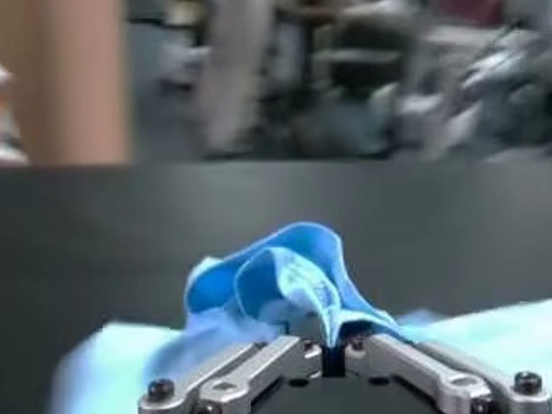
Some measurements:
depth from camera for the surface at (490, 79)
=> 2.09 meters
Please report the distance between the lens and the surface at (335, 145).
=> 3.10 meters
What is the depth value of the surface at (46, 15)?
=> 1.73 meters
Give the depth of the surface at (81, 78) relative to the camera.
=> 1.62 meters
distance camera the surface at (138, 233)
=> 0.47 meters
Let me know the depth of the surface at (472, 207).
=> 0.56 meters
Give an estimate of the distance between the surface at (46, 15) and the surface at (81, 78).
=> 0.28 meters
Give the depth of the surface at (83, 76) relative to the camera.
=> 1.60 meters
